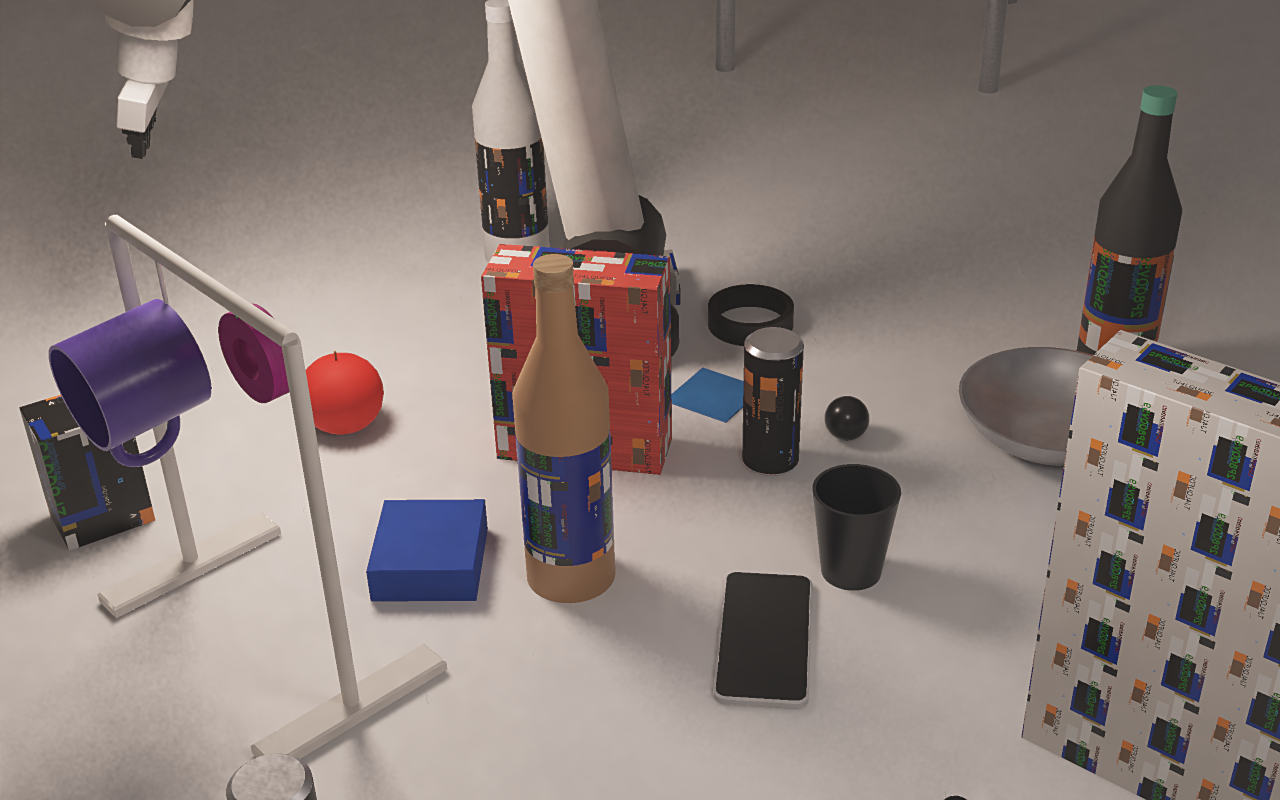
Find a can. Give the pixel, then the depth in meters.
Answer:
(772, 400), 1.401 meters

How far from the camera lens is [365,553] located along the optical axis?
4.493ft

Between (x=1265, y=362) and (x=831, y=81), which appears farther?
(x=831, y=81)

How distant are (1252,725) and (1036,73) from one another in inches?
55.83

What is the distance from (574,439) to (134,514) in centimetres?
44.5

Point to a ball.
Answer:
[846, 418]

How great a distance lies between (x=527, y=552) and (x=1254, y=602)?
57.8cm

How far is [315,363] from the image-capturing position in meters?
1.50

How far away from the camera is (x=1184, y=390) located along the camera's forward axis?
96.5 centimetres

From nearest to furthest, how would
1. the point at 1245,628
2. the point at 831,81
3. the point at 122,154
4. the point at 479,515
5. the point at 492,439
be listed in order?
the point at 1245,628 → the point at 479,515 → the point at 492,439 → the point at 122,154 → the point at 831,81

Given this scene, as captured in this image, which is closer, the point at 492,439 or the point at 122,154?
the point at 492,439

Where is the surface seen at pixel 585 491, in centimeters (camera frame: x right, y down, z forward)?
(-4.3, 7.3, 125.0)

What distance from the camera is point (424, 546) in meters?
1.32

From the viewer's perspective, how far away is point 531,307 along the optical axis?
1.38m

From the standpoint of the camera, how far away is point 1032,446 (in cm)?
140.4

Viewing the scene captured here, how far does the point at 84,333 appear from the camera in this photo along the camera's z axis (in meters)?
1.13

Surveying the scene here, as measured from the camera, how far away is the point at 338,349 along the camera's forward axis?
5.438ft

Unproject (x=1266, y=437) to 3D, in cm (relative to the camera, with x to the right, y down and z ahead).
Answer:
(37.1, 2.2, 92.7)

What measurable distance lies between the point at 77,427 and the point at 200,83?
1.09 meters
